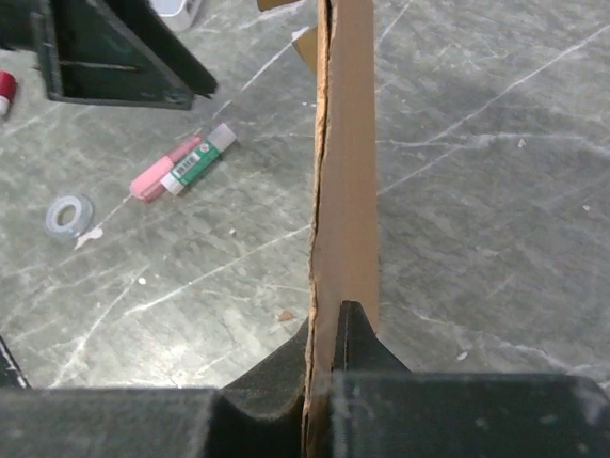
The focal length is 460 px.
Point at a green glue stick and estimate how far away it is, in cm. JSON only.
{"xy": [213, 144], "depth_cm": 43.7}
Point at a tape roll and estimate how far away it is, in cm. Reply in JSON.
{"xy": [69, 230], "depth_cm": 45.0}
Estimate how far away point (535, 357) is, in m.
0.336
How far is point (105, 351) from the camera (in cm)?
40.6
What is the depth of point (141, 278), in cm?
42.4
